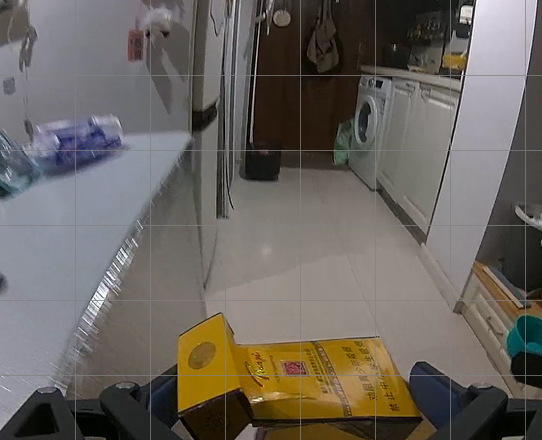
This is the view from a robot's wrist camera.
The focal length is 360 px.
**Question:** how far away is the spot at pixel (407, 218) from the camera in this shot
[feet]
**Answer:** Around 7 ft

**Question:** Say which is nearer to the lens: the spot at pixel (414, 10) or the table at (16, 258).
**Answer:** The table at (16, 258)

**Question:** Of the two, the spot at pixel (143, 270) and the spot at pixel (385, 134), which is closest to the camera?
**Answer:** The spot at pixel (143, 270)

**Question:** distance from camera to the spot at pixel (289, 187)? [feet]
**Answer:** Around 8 ft

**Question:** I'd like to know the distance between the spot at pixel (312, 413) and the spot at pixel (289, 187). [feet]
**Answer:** Around 8 ft

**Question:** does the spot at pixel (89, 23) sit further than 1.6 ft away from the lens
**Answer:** Yes

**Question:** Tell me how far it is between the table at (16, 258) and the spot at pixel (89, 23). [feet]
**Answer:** Around 3 ft

